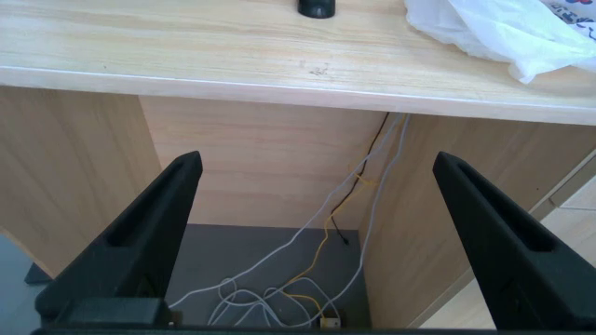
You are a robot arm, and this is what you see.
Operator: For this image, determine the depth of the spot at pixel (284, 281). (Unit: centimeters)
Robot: 109.1
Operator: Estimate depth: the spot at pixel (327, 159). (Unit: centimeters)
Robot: 96.6
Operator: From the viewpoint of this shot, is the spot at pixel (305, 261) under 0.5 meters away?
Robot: no
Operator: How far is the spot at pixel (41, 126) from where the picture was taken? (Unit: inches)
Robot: 19.9
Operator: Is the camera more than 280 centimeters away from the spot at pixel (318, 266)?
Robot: no
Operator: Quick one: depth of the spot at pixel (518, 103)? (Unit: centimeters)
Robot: 31.0
